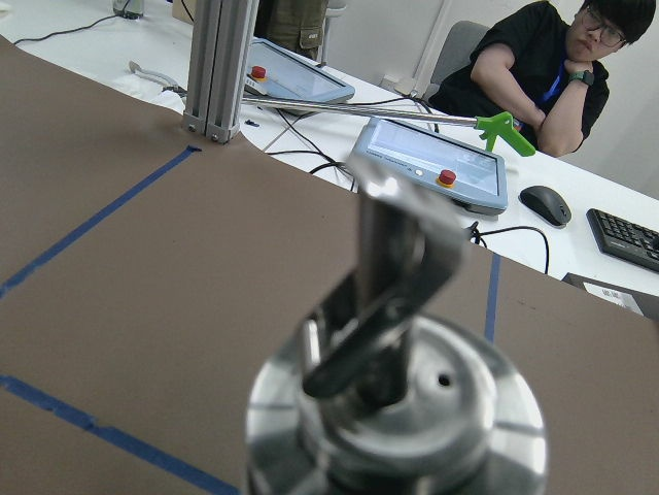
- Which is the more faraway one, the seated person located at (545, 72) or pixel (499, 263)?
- The seated person located at (545, 72).
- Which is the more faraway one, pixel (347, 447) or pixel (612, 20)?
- Pixel (612, 20).
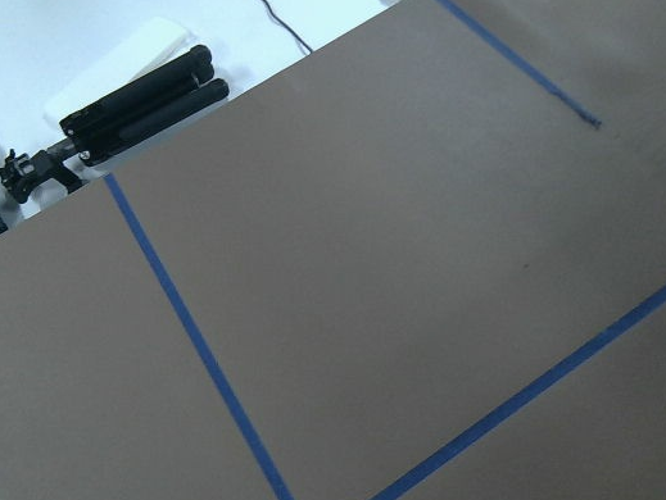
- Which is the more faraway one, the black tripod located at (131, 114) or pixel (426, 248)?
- The black tripod located at (131, 114).
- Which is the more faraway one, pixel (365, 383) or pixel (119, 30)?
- Pixel (119, 30).
